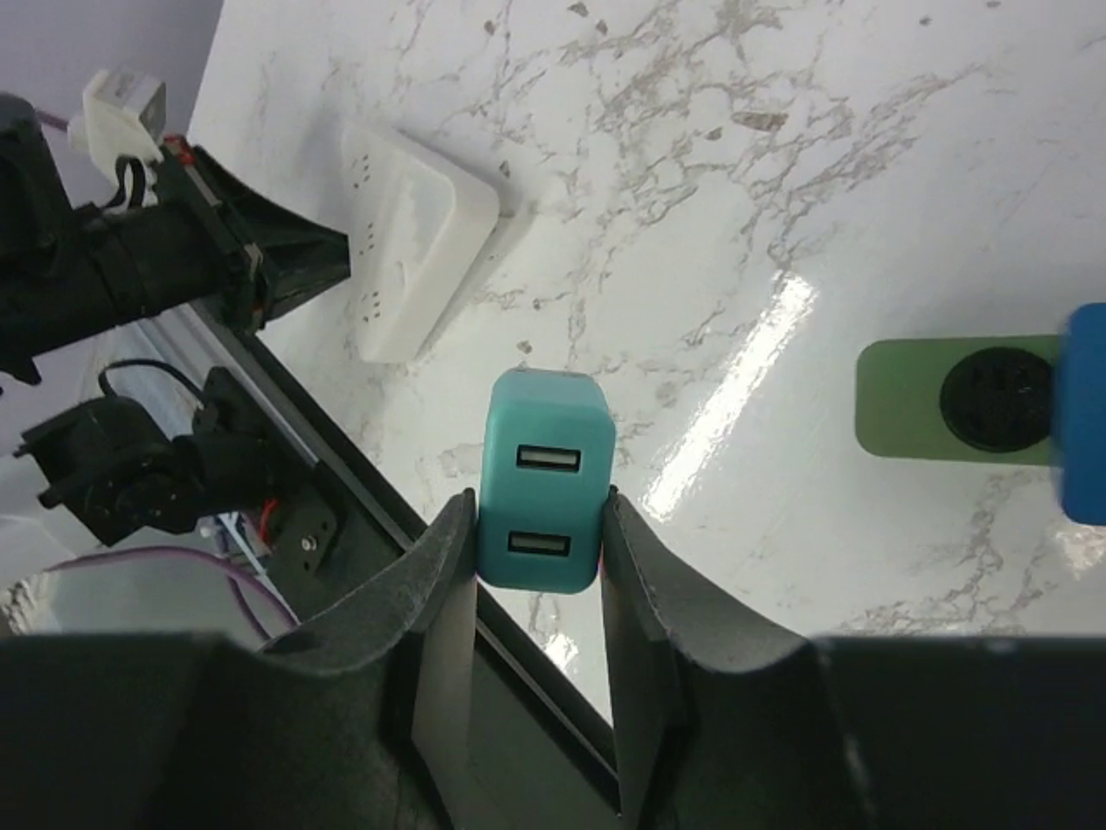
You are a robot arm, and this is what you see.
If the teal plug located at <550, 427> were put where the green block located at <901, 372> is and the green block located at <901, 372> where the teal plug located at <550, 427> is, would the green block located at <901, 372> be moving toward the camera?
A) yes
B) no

A) yes

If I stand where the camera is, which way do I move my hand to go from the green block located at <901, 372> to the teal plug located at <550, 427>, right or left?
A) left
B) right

A) left

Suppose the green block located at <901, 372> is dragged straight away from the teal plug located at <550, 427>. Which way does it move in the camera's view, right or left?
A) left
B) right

B) right

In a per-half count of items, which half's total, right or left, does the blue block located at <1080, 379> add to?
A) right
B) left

A) right

